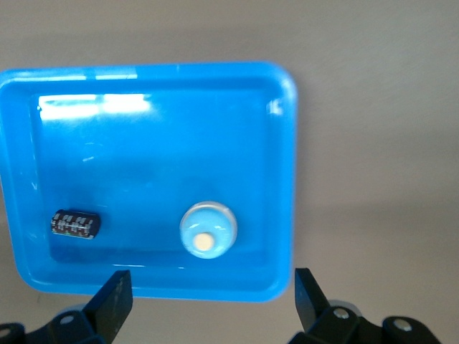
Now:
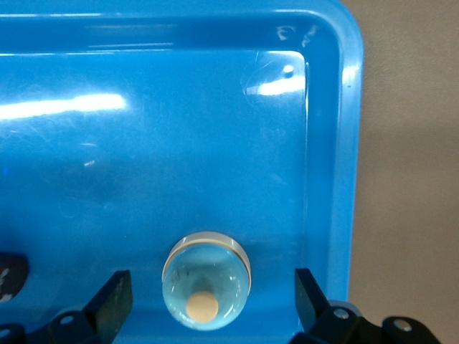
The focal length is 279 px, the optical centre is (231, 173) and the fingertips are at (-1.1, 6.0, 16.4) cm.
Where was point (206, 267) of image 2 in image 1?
[207, 220]
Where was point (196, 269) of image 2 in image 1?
[201, 221]
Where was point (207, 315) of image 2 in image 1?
[207, 246]
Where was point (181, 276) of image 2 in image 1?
[192, 225]
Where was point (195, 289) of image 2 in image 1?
[200, 232]
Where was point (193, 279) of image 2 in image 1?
[200, 226]
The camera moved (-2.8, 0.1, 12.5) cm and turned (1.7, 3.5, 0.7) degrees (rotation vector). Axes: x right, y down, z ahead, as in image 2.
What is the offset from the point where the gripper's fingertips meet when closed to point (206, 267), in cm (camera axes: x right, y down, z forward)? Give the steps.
In image 1: (207, 220)
Lens distortion: small
Without the rotation = (207, 220) rotated by (-1.7, -3.5, -0.7) degrees = (190, 229)
Shift in y = 229 - 267 = -38 px
Pixels from centre = 229 - 173 = 56 px
Depth = (focal length * move down - pixels from centre * move ahead) / shift = (279 * 0.1 - 56 * 12.5) / (-38) = (27.9 - 700) / (-38) = -672.1 / (-38) = 17.7 cm
Right of the camera = (x - centre x) * depth / focal length = (206 - 231) * 17.7 / 279 = -1.6 cm
Down from the camera = (y - centre y) * depth / focal length = (267 - 173) * 17.7 / 279 = 6.0 cm
From the fingertips = (right, down, depth) - fingertips = (-1.6, 6.0, 17.7) - (-1.1, 6.0, 16.4) = (-0.5, 0.0, 1.3) cm
Would the fingertips close on that exact spot? maybe
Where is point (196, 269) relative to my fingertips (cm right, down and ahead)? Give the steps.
In image 1: (201, 221)
Lens distortion: small
Without the rotation = (201, 221) rotated by (-1.7, -3.5, -0.7) degrees = (184, 230)
Shift in y = 230 - 269 = -39 px
Pixels from centre = 230 - 173 = 57 px
Depth = (focal length * move down - pixels from centre * move ahead) / shift = (279 * 0.1 - 57 * 12.5) / (-39) = (27.9 - 712.5) / (-39) = -684.6 / (-39) = 17.6 cm
Right of the camera = (x - centre x) * depth / focal length = (196 - 231) * 17.6 / 279 = -2.2 cm
Down from the camera = (y - centre y) * depth / focal length = (269 - 173) * 17.6 / 279 = 6.1 cm
From the fingertips = (right, down, depth) - fingertips = (-2.2, 6.1, 17.6) - (-1.1, 6.0, 16.4) = (-1.1, 0.1, 1.2) cm
Would the fingertips close on that exact spot? maybe
